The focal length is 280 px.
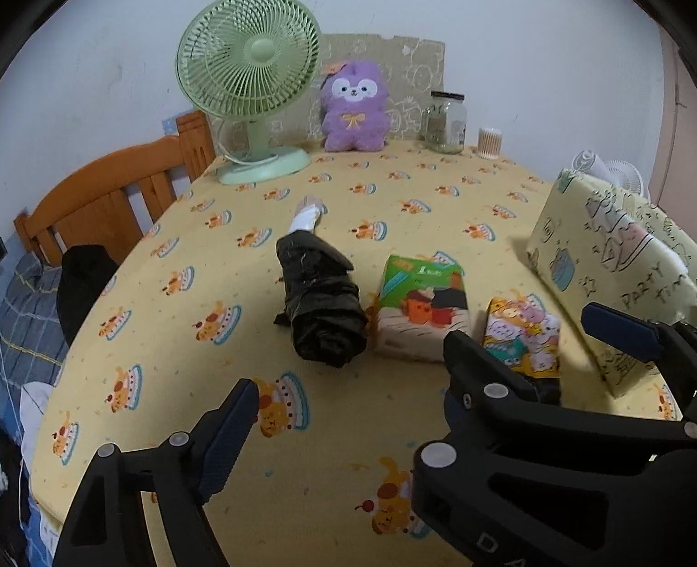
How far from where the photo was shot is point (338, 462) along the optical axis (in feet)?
0.37

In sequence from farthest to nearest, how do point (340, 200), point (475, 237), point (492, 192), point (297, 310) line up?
point (492, 192)
point (340, 200)
point (475, 237)
point (297, 310)

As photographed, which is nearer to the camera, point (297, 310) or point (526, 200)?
point (297, 310)

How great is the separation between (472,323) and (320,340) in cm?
10.6

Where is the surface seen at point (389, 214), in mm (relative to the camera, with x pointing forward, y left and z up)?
(300, -45, 76)

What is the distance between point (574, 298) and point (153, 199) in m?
0.85

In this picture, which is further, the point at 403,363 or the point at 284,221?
the point at 284,221

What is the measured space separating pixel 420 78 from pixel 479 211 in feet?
1.48

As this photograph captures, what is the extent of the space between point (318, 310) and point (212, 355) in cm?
8.3

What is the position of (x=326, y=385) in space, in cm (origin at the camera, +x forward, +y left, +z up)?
(14.8, 1.2, -5.6)

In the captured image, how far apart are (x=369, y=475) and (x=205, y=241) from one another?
0.28 meters

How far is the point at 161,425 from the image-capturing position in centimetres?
12.3

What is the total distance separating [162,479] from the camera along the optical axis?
0.05m

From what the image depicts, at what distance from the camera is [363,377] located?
15.1 cm

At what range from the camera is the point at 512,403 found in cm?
5.8

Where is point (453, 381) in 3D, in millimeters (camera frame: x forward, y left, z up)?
(84, -35, -32)

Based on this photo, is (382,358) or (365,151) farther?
(365,151)

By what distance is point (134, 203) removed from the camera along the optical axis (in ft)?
1.98

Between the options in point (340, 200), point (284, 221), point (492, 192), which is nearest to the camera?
point (284, 221)

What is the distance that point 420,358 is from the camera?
15.3cm

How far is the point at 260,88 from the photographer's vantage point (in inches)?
11.91

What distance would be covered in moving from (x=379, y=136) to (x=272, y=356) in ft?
1.64

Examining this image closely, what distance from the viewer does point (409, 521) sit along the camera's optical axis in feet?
0.29
